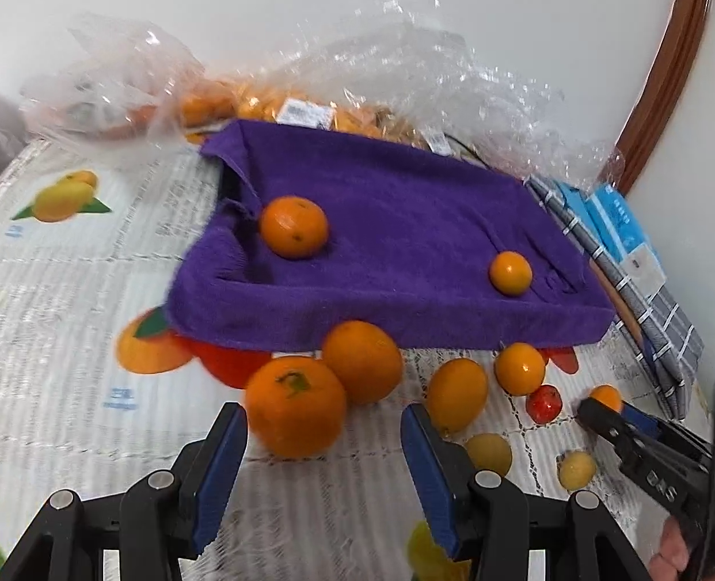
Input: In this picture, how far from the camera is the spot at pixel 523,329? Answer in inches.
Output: About 8.6 in.
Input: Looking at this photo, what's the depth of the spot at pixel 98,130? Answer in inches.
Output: About 9.5 in.
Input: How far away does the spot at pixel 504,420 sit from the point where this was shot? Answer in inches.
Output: About 7.5 in.
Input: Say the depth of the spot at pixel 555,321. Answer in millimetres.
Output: About 226 mm.
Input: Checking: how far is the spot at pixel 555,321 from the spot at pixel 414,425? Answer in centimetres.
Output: About 17.9 cm.
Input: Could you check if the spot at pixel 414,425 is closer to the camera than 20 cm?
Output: Yes.
